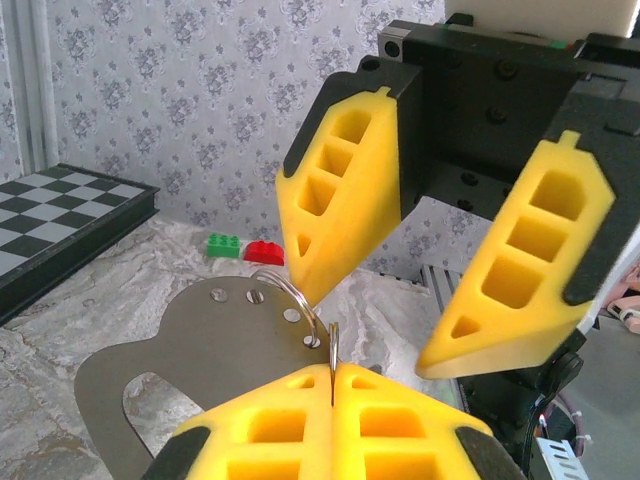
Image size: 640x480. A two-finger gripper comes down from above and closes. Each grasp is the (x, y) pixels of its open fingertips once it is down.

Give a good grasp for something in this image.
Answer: [[202, 247], [242, 250]]

